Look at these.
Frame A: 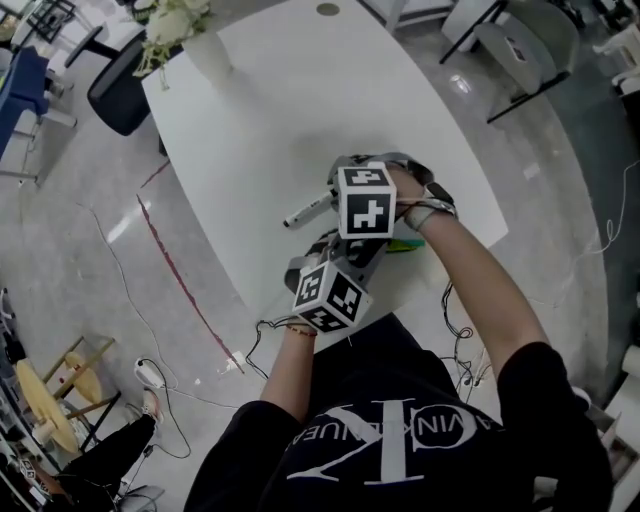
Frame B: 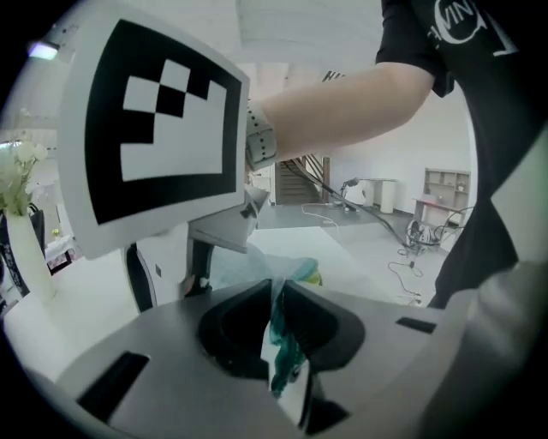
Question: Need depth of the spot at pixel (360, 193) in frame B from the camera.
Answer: 2.40 meters

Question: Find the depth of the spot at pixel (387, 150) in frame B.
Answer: 2.10 meters

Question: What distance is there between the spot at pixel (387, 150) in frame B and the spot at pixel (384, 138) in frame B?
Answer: 0.29 meters

